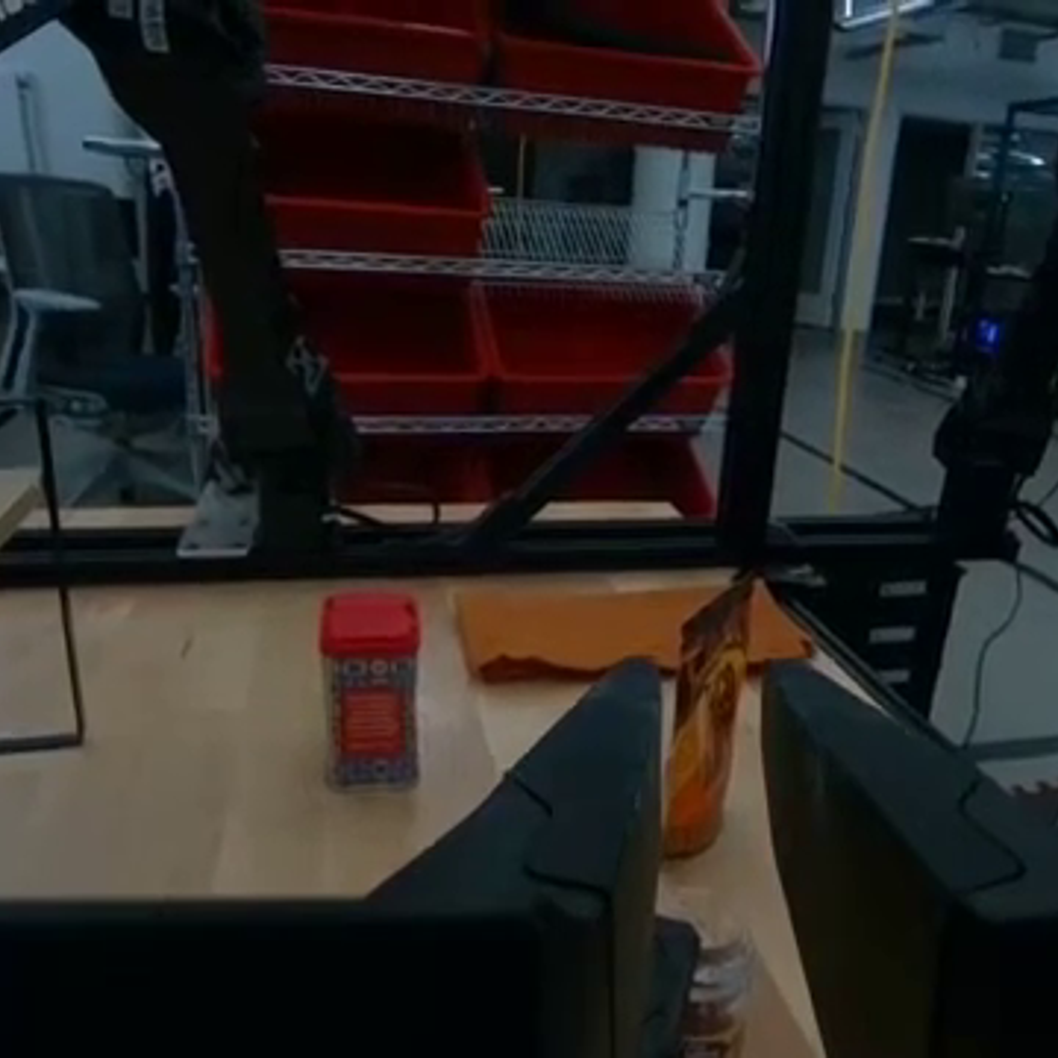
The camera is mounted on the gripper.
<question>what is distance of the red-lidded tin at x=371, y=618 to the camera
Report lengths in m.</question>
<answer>It's 0.456 m away.</answer>
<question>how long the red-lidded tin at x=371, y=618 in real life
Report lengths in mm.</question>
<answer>Approximately 92 mm.</answer>
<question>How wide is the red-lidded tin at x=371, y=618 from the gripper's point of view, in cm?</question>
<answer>4.0 cm wide.</answer>
